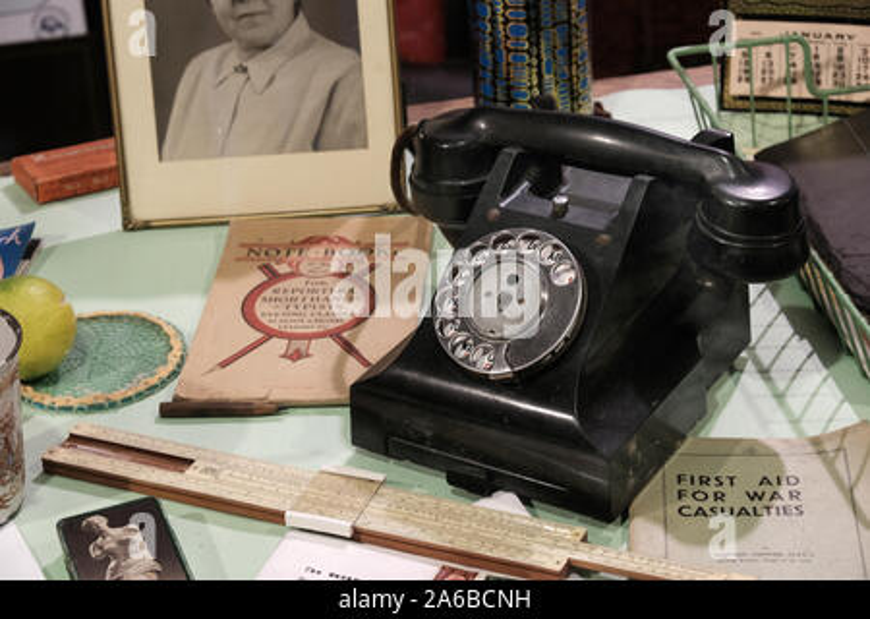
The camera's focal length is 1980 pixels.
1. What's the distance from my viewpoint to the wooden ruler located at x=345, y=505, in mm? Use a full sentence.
Relative to the camera, the wooden ruler located at x=345, y=505 sits at a depth of 920 millimeters.
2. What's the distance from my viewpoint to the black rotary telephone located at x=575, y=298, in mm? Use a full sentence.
Relative to the camera, the black rotary telephone located at x=575, y=298 sits at a depth of 932 millimeters.
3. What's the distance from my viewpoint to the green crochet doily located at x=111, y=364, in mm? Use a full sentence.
Relative to the camera, the green crochet doily located at x=111, y=364 sits at a depth of 1051 millimeters.
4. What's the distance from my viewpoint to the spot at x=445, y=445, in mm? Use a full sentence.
Relative to the camera, the spot at x=445, y=445 sits at a depth of 944 millimeters.
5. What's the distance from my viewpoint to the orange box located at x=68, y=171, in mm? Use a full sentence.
Relative to the camera, the orange box located at x=68, y=171 sits at a depth of 1239 millimeters.
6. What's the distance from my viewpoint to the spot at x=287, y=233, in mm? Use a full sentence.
Relative to the camera, the spot at x=287, y=233 sits at a depth of 1161 millimeters.
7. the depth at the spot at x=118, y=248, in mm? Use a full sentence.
From where the picture was taken, the spot at x=118, y=248 is about 1179 millimeters away.
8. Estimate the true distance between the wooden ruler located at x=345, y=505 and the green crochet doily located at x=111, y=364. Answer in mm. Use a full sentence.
The 3D distance between the wooden ruler located at x=345, y=505 and the green crochet doily located at x=111, y=364 comes to 195 millimeters.
